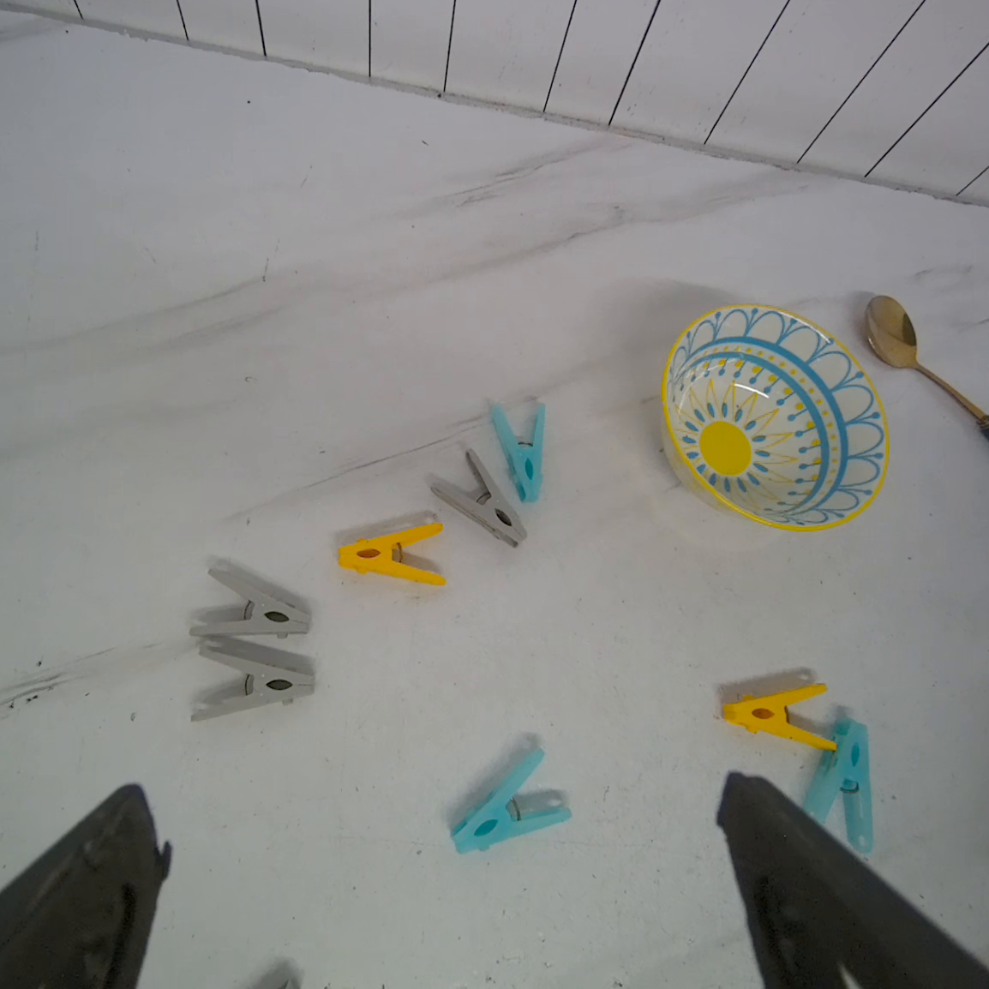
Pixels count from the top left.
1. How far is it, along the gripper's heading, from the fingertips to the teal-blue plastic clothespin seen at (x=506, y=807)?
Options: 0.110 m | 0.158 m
0.110 m
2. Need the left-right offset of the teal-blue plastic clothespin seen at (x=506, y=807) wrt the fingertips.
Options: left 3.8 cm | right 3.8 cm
right 3.8 cm
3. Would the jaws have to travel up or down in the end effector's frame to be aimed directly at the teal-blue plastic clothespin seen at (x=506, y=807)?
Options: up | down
down
